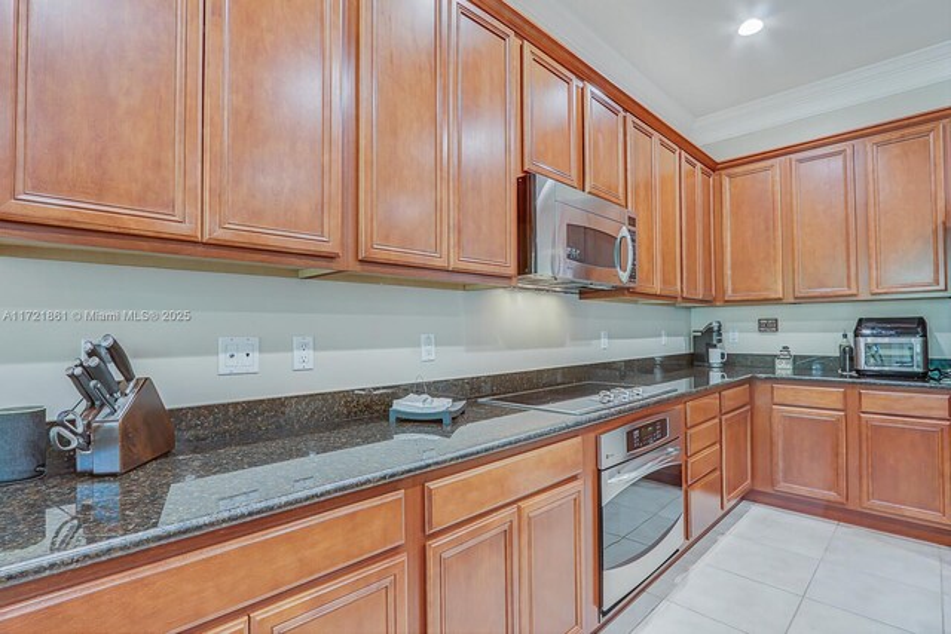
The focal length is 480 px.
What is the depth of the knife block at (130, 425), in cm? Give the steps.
Edge pixels: (75, 465), (170, 416)
Physical size ≈ 24.3 cm
Apparent size = √((170 - 75)² + (465 - 416)²) = 107 px
Depth = focal length · physical size / apparent size = 480 · 24.3 / 107 = 109.0 cm
